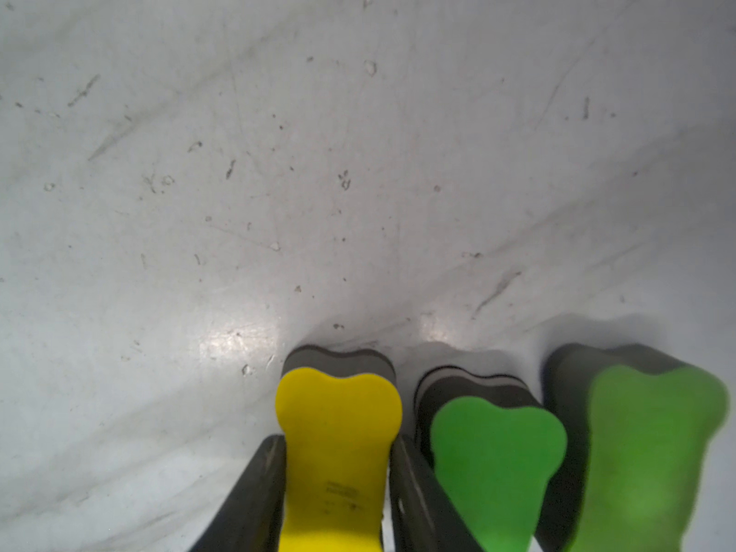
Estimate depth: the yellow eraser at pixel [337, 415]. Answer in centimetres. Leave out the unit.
8.5
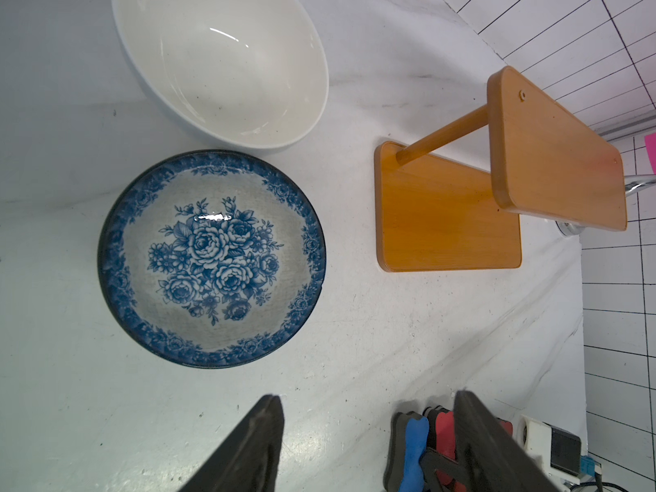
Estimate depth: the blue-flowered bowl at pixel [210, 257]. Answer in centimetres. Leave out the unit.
20.8
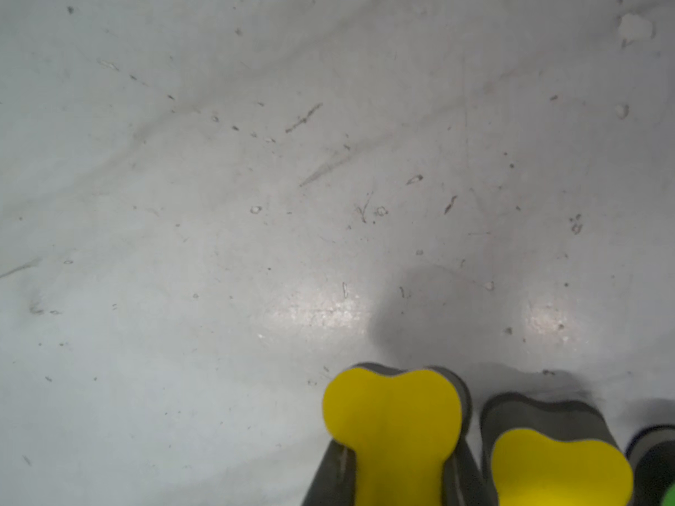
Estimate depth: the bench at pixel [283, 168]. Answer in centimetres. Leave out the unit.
12.0
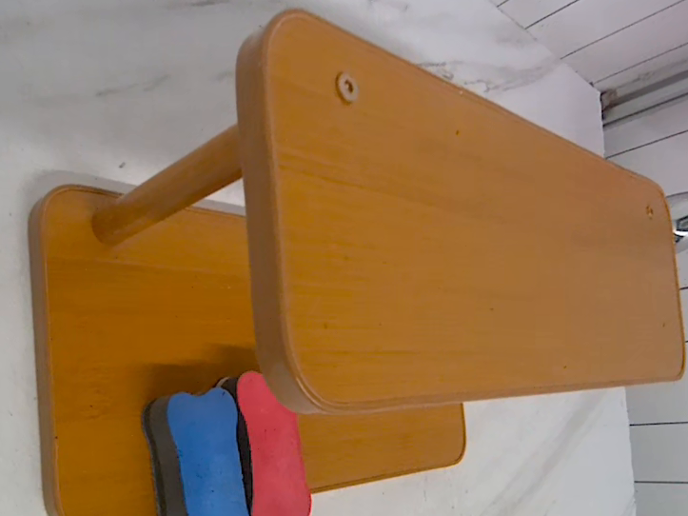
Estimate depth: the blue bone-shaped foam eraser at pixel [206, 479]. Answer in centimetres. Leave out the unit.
25.1
